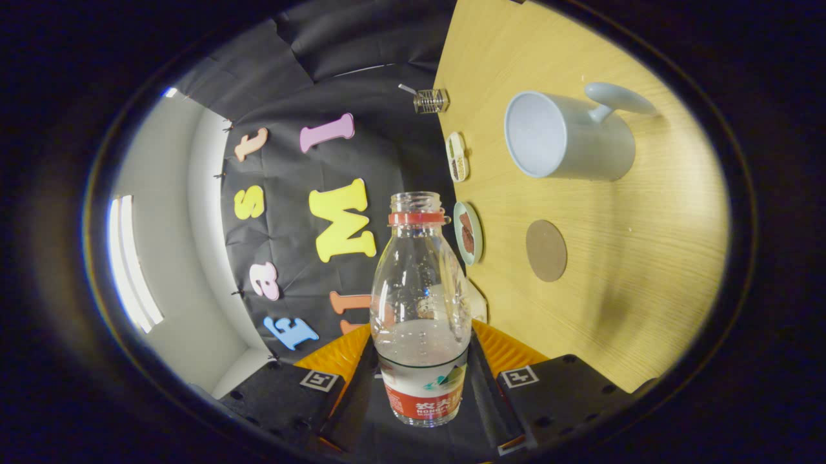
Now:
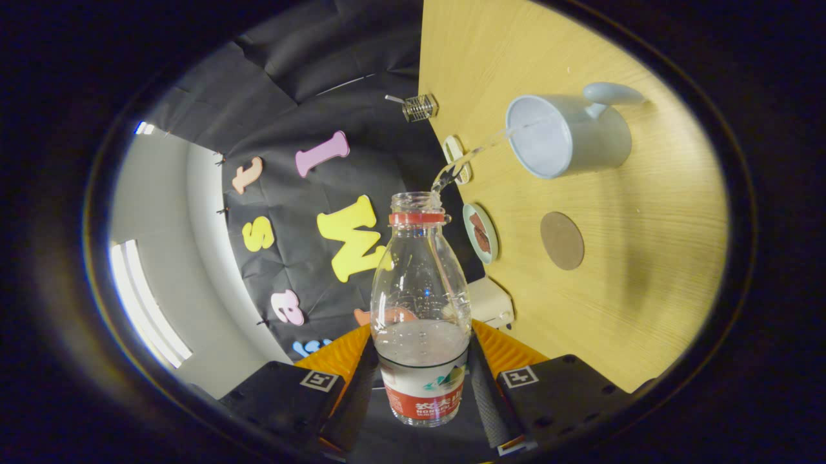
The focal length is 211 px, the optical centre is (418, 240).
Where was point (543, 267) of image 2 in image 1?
[521, 275]
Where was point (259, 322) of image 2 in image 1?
[234, 292]
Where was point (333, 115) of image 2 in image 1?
[346, 97]
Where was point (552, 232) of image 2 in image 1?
[537, 241]
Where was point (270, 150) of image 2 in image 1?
[277, 123]
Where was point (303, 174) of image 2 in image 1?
[305, 150]
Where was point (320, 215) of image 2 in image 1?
[313, 192]
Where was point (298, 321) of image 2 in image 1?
[273, 295]
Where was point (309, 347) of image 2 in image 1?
[279, 324]
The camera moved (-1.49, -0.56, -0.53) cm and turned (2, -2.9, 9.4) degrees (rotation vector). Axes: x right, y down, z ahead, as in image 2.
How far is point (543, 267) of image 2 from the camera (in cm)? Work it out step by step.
Same point in image 1: (521, 275)
Lens distortion: too large to triangulate
Depth by eye ~ 35.8 cm
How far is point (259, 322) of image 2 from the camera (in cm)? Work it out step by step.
Same point in image 1: (234, 292)
Lens distortion: too large to triangulate
Depth by eye ~ 107.0 cm
